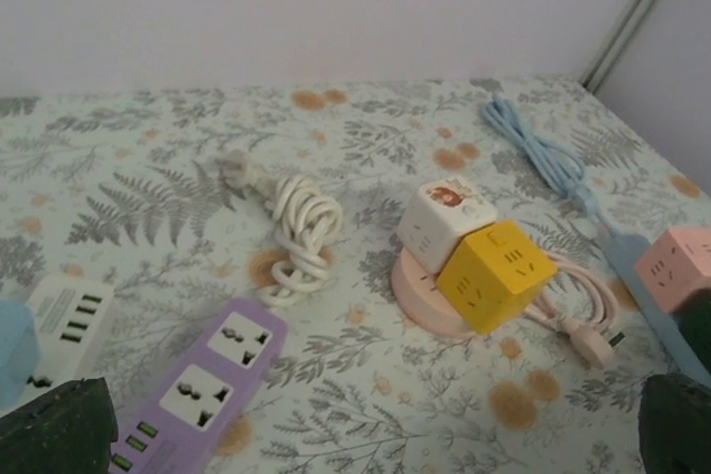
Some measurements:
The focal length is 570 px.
(1) If the gripper pulled the white cube seen at (449, 211) sideways toward itself, which way would the white cube seen at (449, 211) slide, right or left, from the camera's view?
[A] right [B] left
Solution: [B] left
(2) After a left-right flip of the image, is the purple power strip seen at (162, 452) to the left or right of the white cube seen at (449, 211)?
[A] left [B] right
Solution: [B] right
(3) Is the yellow cube seen at (499, 270)'s pixel column index in the image lower than the purple power strip seen at (162, 452)'s?
[A] yes [B] no
Solution: [B] no
(4) A caption banner slides in from one edge of the photo. From which edge, top or bottom, must it come to cover the white cube seen at (449, 211) before the purple power strip seen at (162, 452)?
[A] top [B] bottom
Solution: [A] top
(5) Which sideways direction, right or left, would not bring the gripper nearer to the yellow cube seen at (499, 270) as the camera sees it?
[A] right [B] left
Solution: [B] left
